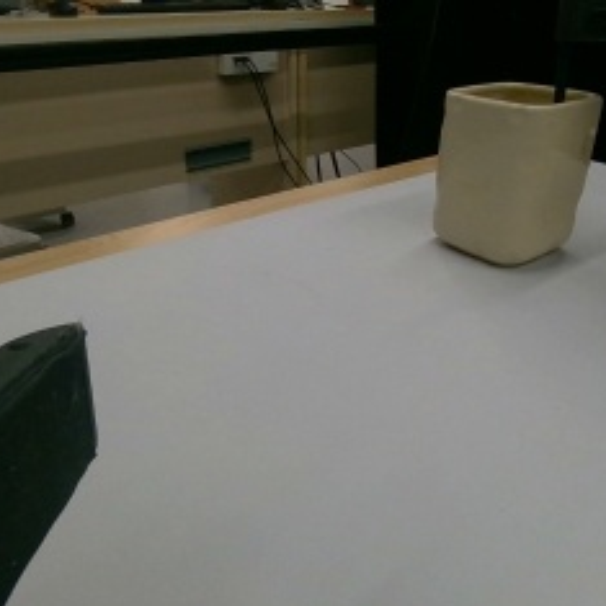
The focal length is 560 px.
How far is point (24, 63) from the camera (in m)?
0.954
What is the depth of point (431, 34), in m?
1.258
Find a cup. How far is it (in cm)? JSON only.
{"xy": [517, 137], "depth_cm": 33.9}
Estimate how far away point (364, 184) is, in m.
0.593
